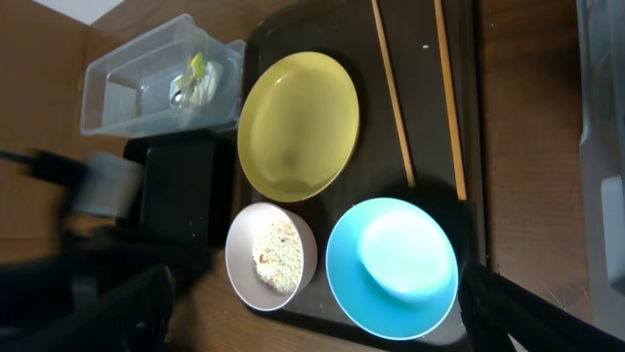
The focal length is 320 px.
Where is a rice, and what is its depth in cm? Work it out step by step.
Pixel: (276, 245)
Endpoints: (277, 221), (277, 292)
Size in the image = 292 − 221 = 71 px
Physical size ≈ 8.5 cm
Depth = focal length × physical size / size in the image = 320 × 8.5 / 71 = 38.3 cm
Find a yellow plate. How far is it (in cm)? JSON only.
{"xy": [298, 125], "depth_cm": 40.3}
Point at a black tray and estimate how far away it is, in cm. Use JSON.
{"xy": [326, 25], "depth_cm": 39.4}
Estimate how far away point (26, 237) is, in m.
0.80
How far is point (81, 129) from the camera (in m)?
0.55
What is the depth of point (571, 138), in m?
0.25
